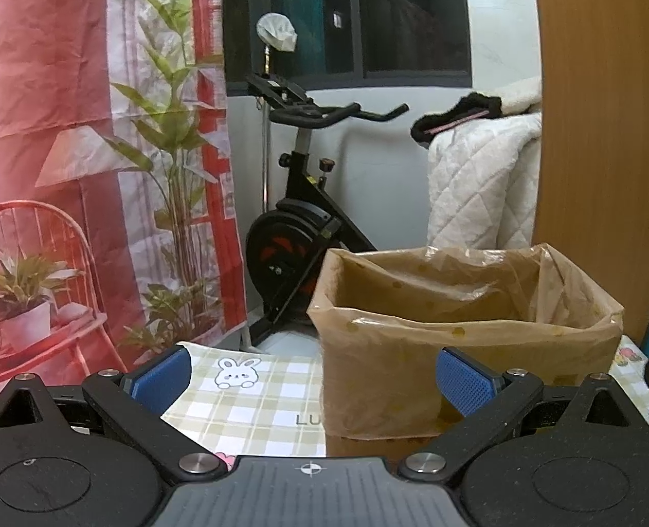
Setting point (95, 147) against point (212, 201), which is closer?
point (95, 147)

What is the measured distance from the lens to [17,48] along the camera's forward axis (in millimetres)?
514

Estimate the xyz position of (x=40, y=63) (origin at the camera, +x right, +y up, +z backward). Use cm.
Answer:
(-61.6, 43.9, -57.9)

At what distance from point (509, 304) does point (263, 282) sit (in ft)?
3.341

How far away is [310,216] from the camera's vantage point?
1216 millimetres

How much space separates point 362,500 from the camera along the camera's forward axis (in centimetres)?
5.2

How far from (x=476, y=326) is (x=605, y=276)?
56.8 centimetres

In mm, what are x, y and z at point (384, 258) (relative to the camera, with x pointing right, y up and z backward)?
(72, 5, -453)

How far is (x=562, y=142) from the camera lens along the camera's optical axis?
0.599 m

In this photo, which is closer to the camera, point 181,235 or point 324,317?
point 324,317

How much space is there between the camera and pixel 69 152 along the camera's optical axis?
2.337 feet

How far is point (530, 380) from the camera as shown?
0.290 feet

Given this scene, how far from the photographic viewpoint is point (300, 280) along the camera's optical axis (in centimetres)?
128.6

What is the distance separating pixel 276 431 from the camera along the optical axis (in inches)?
15.81

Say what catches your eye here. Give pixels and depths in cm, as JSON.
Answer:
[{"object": "wooden panel", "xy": [608, 117], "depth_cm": 53.3}, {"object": "white quilted cover", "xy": [480, 189], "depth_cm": 81.6}, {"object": "printed red backdrop", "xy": [37, 117], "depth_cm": 62.0}, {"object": "checked tablecloth", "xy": [264, 400], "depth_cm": 44.8}]

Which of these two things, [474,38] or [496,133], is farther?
[474,38]

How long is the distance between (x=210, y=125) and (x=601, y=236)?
1058 mm

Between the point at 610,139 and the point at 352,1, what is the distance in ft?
4.874
